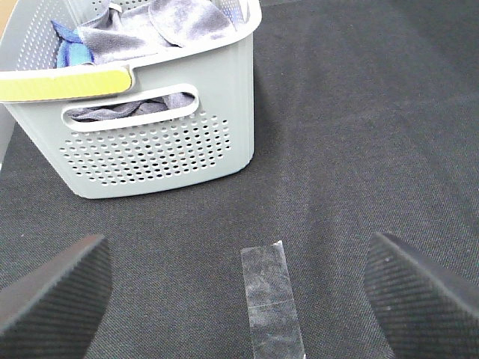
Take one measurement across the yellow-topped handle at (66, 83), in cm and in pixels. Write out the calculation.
Actual size ~ 2.6 cm
Edge pixels: (65, 67), (67, 99)
Size in the image = sqrt((67 - 65)**2 + (99 - 67)**2) = 32 px
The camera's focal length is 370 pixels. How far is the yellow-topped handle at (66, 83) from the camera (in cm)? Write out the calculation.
Depth = focal length * actual size / size in the image = 370 * 2.6 / 32 = 30.1 cm
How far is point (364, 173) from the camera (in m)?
0.446
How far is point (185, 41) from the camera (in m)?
0.512
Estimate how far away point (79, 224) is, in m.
0.430
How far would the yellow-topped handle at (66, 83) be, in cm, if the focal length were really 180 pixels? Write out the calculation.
Depth = focal length * actual size / size in the image = 180 * 2.6 / 32 = 14.6 cm
